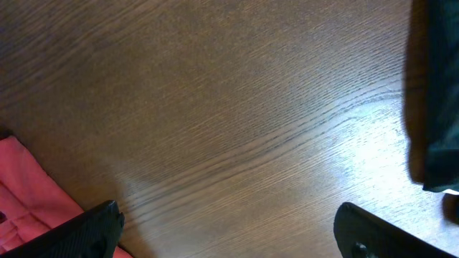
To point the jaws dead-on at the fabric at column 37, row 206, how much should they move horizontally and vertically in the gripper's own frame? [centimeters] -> 17.4 cm left, 8.1 cm down
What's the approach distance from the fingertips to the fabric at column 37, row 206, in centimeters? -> 8.8 cm
